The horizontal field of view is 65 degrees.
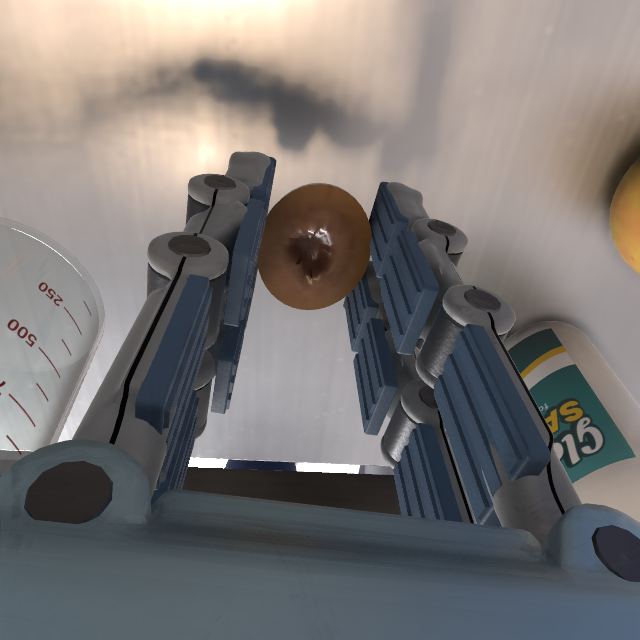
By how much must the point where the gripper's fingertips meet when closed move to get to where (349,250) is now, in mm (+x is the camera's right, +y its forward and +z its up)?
(11, 6, 6)

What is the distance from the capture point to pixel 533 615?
4.8 centimetres

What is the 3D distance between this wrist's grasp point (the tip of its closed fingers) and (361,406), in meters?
0.04

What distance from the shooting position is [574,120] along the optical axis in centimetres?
22.1

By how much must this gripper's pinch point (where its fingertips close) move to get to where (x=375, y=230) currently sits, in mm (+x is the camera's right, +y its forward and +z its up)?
(19, 1, 11)

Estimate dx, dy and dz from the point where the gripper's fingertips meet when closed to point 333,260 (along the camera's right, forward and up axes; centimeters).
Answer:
(0.6, 0.8, 0.3)

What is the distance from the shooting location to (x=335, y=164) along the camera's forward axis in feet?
0.76

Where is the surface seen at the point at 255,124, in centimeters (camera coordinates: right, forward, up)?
(-2.8, 21.9, 8.6)

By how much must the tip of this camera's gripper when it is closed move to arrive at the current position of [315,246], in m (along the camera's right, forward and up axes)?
(0.001, 0.009, 0.008)

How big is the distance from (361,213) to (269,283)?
1.46 inches

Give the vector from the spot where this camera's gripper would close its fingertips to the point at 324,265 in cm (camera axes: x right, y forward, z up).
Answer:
(0.3, 1.0, 0.2)

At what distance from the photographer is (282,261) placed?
0.511 feet

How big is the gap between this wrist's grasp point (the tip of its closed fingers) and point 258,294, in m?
0.13

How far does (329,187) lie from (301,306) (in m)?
0.04

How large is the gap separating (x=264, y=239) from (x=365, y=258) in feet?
0.10

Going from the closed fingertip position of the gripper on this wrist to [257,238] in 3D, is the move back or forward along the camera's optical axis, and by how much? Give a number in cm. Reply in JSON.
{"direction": "back", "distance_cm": 3.9}

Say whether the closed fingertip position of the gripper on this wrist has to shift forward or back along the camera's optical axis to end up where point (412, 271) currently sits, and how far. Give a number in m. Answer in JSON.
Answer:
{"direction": "back", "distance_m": 0.036}

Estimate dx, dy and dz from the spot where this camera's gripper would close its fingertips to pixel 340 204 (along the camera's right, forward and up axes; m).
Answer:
(0.008, -0.003, 0.018)

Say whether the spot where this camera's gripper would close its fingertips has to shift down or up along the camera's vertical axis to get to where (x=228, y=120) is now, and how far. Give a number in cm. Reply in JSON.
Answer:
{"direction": "up", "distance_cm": 7.2}

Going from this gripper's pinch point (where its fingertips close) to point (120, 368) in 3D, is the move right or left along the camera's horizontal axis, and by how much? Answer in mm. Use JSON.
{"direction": "left", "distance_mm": 27}
